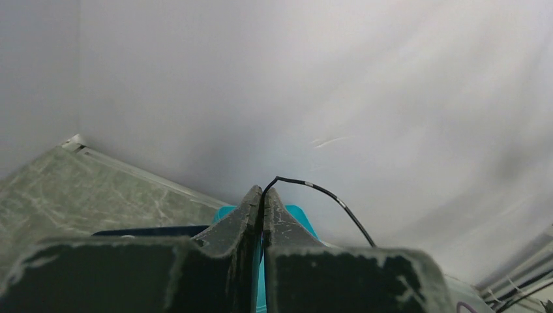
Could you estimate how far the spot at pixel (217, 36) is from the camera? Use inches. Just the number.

17.0

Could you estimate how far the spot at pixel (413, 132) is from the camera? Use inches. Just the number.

19.1

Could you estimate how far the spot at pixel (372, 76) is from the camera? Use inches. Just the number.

17.4

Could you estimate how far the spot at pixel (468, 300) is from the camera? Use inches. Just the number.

24.9

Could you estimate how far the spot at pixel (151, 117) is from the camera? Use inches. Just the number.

20.5

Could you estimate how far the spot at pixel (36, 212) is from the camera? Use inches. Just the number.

16.0

